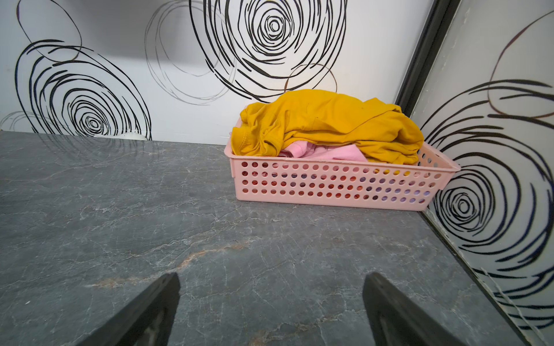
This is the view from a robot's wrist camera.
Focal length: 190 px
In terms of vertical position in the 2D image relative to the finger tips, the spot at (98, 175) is further up.
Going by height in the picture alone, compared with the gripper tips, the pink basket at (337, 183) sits higher.
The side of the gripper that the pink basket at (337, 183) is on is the right.
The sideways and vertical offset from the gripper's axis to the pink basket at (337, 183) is 10 centimetres right and 6 centimetres down.
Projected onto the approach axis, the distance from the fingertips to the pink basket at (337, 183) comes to 19 centimetres.
